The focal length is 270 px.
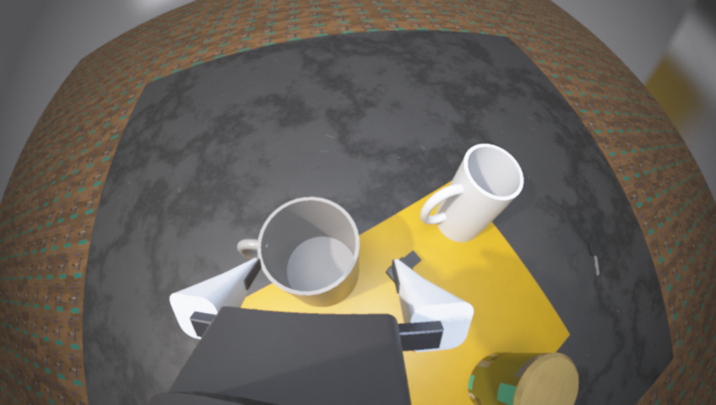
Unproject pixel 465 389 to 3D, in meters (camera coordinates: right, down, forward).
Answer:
(0.122, 0.211, 0.237)

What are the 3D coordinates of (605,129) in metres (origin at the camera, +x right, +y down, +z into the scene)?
(1.992, -0.587, 1.468)

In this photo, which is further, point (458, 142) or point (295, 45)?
point (295, 45)

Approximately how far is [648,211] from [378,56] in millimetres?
2164

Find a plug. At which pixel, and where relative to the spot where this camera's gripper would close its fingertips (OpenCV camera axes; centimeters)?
(407, 260), offset (7.5, 3.3, 16.2)

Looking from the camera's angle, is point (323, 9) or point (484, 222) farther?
point (323, 9)

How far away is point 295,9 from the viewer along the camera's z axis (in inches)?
86.06

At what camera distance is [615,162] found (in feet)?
4.303

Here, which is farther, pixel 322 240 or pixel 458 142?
pixel 458 142

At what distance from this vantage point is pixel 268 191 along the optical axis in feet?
1.172

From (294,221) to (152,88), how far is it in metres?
0.601

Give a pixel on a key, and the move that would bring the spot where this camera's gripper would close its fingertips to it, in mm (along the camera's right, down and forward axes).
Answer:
(594,254), offset (387, 47, 160)

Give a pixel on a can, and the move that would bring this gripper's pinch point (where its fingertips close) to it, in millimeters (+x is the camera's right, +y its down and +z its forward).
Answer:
(523, 380), offset (149, 107, 11)

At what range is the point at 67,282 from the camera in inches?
35.82

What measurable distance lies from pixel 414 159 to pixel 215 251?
0.302 m

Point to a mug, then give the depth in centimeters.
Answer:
(309, 251), 31.4 centimeters

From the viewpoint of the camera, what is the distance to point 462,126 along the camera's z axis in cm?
41.6

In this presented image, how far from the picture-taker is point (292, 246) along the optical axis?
30.4 centimetres

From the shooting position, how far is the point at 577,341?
248mm

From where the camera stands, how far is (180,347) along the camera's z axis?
0.833 ft

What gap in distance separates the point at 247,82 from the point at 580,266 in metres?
0.672
